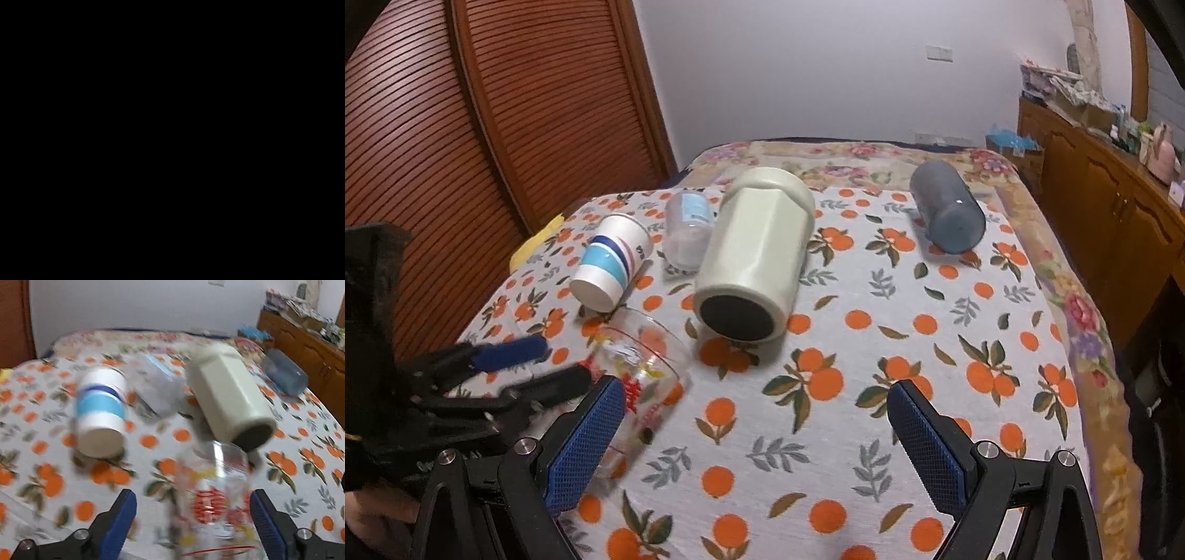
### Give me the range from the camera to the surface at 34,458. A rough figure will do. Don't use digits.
twenty centimetres

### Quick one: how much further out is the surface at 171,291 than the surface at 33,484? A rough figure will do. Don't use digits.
one hundred sixty-two centimetres

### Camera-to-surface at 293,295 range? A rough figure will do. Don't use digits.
one hundred eighty-seven centimetres

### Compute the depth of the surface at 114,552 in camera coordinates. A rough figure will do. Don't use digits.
seven centimetres

